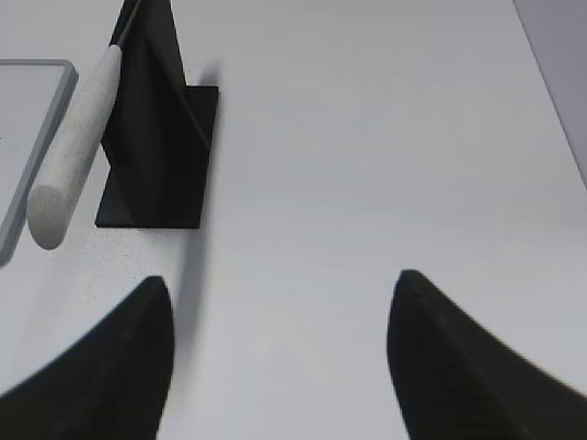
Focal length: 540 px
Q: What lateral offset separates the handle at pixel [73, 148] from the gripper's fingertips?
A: 98 mm to the left, approximately.
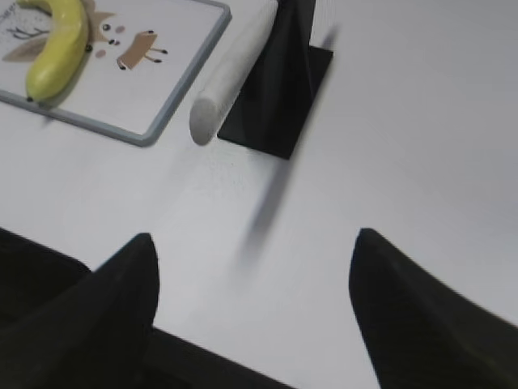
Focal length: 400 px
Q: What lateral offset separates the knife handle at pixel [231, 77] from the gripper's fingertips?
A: 13 mm to the left, approximately.
